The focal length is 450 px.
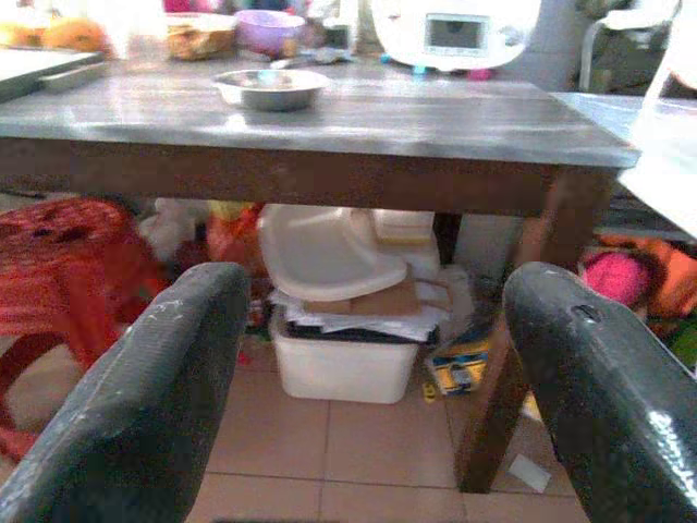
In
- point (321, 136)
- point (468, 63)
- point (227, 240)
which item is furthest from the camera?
point (227, 240)

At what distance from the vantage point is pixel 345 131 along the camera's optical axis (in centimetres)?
47.5

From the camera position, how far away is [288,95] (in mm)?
509

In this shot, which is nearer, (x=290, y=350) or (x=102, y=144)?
(x=102, y=144)

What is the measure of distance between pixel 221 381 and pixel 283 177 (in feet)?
1.464

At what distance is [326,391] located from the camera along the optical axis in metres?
1.034

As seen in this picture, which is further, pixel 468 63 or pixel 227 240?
pixel 227 240

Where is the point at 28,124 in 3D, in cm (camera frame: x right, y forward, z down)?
(-33.9, 46.5, -14.3)

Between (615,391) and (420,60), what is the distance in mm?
820

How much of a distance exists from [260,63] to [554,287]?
848 millimetres

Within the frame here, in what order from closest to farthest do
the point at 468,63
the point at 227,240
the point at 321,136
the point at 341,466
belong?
the point at 321,136 → the point at 468,63 → the point at 341,466 → the point at 227,240

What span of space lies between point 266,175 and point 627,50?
2.634 ft

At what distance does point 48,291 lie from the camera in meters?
0.690

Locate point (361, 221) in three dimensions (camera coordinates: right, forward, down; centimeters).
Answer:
(2.5, 114.3, -10.0)

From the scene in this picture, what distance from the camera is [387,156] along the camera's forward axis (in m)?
0.489

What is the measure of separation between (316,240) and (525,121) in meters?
0.638

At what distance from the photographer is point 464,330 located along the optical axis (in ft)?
3.426

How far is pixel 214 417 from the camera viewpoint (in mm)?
77

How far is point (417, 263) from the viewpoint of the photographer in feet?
3.460

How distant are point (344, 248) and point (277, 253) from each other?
15.9cm

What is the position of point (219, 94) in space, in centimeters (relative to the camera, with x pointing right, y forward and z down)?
(-17.9, 60.1, -22.6)

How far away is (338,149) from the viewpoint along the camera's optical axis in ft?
1.537

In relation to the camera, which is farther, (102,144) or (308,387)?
(308,387)
